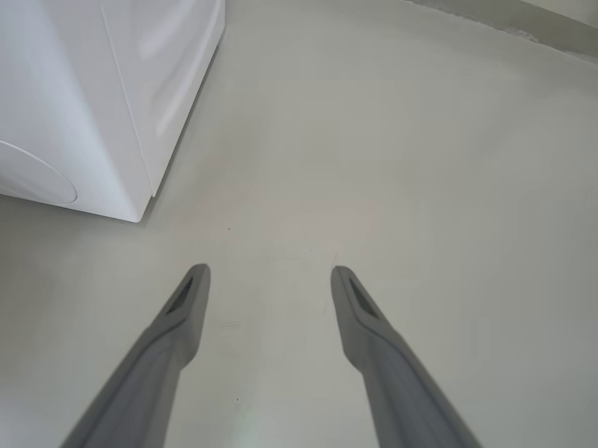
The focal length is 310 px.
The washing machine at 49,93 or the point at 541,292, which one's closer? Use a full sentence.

Measured from the camera, the closer of the point at 541,292 and the washing machine at 49,93 is the washing machine at 49,93.

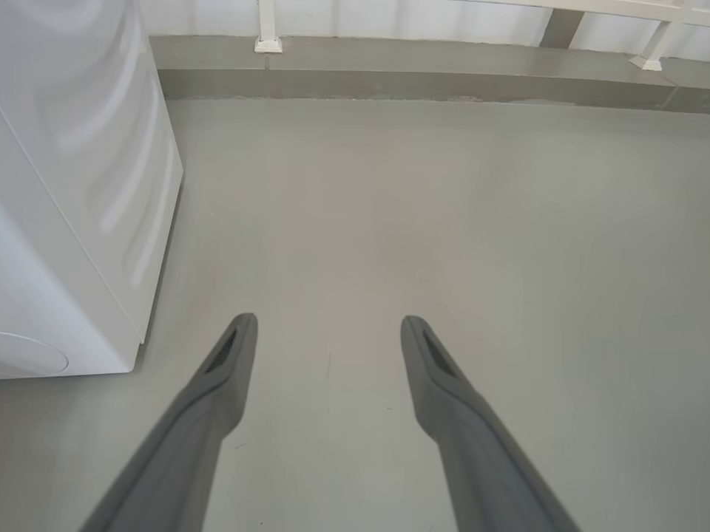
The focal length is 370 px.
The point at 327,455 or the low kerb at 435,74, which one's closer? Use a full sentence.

Measured from the camera, the closer of the low kerb at 435,74 and the point at 327,455 is the point at 327,455.

